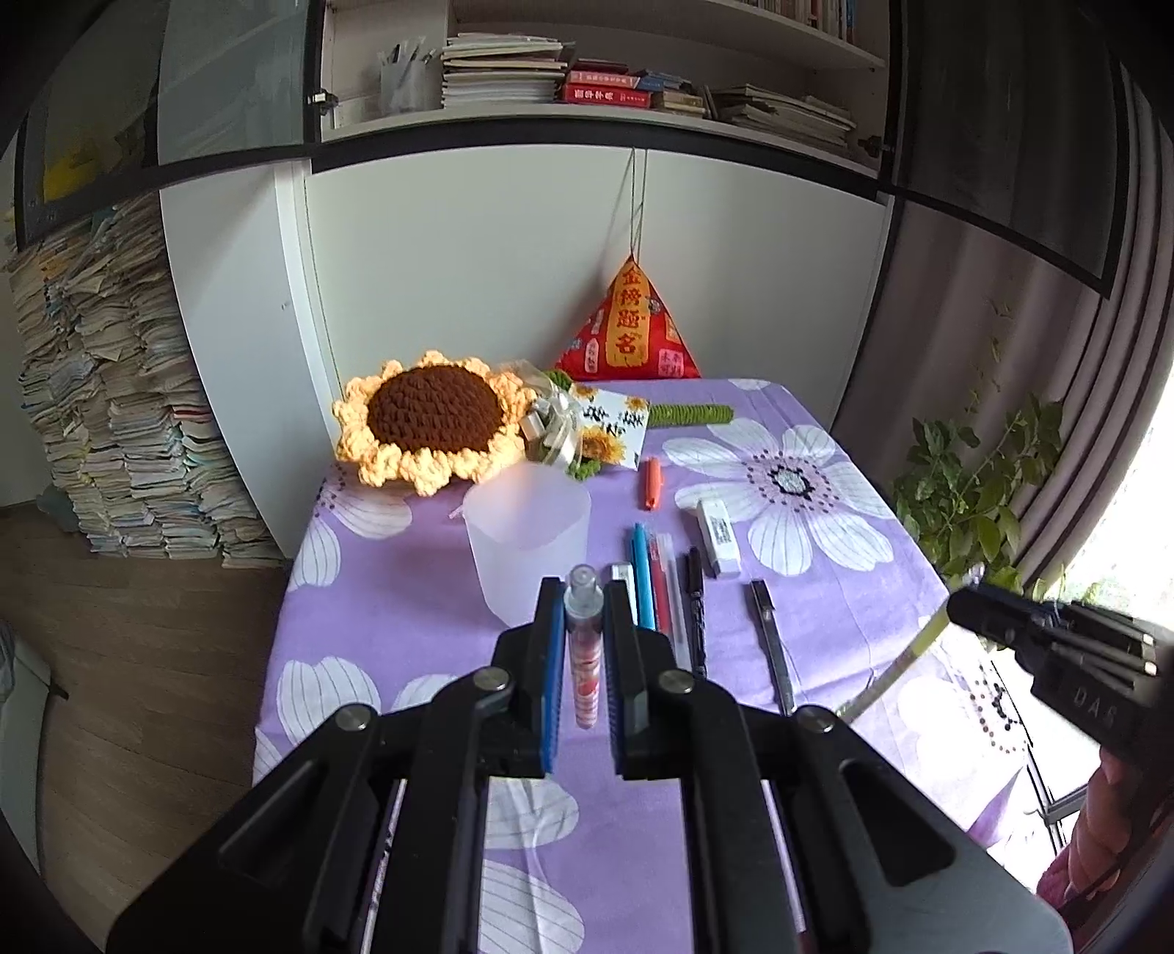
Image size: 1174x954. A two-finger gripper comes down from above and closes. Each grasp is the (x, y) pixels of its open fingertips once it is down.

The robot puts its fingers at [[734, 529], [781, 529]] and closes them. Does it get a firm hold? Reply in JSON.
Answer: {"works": false, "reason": "misses"}

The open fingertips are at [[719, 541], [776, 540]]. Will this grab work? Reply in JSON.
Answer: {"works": false, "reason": "finger_hits_object"}

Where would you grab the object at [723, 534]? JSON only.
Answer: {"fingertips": [[691, 542], [740, 541]]}

